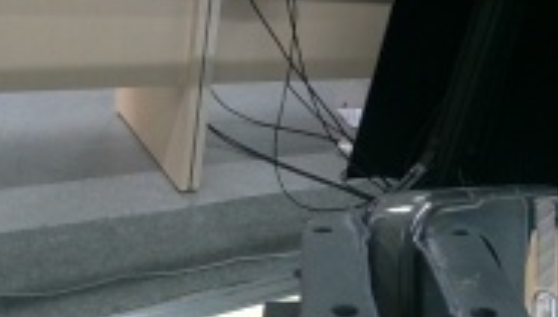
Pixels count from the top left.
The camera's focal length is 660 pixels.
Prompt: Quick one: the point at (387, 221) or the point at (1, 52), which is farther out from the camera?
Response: The point at (1, 52).

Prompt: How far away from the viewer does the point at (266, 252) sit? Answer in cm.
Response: 169 cm.

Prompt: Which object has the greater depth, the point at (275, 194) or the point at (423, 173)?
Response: The point at (275, 194).

